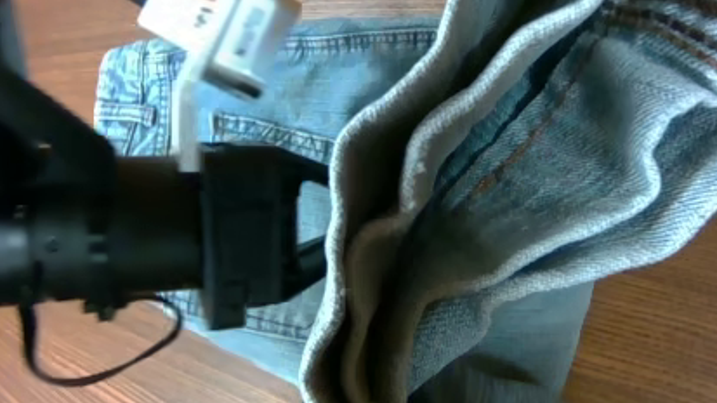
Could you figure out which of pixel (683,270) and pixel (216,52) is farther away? pixel (683,270)
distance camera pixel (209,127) 14 inches
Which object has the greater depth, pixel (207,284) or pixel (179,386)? pixel (179,386)
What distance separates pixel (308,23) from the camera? 14 inches
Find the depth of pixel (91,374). 19 inches
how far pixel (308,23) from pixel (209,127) 4 inches
